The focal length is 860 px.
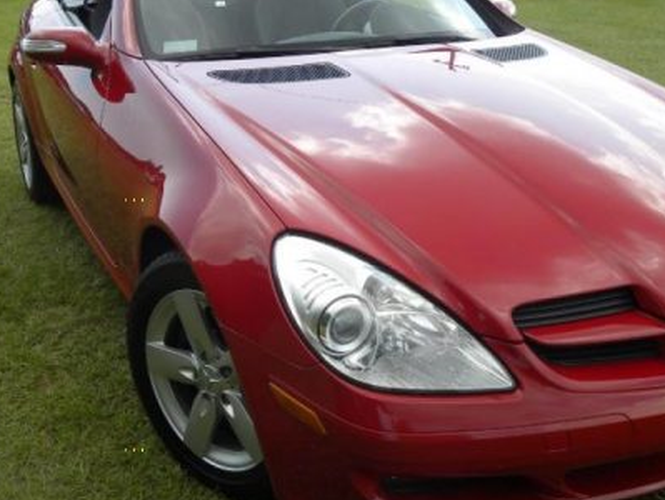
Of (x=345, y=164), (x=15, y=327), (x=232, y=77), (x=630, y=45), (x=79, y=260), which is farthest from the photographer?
(x=630, y=45)

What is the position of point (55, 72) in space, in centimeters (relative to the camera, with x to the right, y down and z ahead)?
(-110, -71, 341)

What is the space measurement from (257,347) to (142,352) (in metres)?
0.62

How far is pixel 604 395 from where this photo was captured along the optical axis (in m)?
1.66

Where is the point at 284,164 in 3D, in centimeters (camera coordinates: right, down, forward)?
(-11, -20, 203)

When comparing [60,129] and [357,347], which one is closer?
[357,347]

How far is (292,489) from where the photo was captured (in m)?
1.88

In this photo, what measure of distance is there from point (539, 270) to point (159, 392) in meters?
1.08

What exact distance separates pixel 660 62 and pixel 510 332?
719 cm

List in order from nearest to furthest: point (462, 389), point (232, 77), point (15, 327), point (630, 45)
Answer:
point (462, 389)
point (232, 77)
point (15, 327)
point (630, 45)

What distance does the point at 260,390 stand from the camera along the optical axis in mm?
1808

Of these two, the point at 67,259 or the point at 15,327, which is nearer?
the point at 15,327

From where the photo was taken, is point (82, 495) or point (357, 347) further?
point (82, 495)

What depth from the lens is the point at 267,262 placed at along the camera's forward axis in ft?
5.91

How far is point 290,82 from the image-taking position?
2557mm

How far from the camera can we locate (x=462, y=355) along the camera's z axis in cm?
167

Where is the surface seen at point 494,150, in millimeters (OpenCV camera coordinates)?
(408, -250, 2171)

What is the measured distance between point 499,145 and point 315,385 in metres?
0.87

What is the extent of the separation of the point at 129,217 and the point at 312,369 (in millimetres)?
992

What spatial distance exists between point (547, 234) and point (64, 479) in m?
1.43

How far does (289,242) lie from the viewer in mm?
1808

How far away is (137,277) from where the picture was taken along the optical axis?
95.5 inches

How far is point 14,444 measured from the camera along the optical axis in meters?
2.44
